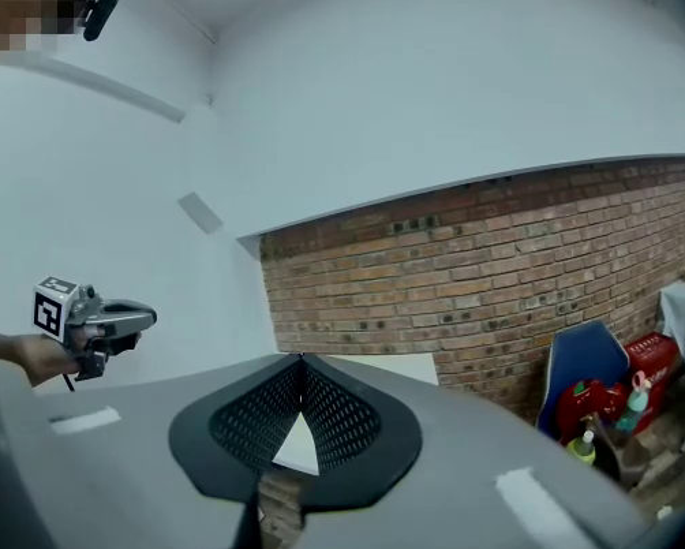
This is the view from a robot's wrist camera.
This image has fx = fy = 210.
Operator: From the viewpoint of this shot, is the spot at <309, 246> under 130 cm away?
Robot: Yes.
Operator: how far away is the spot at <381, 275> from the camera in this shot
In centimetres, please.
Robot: 91.3 cm.
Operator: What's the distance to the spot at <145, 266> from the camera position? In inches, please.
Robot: 23.1 in.
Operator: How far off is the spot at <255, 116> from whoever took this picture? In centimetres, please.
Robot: 78.9 cm.
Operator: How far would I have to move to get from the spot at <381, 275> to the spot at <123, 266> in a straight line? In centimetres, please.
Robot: 105.3 cm.
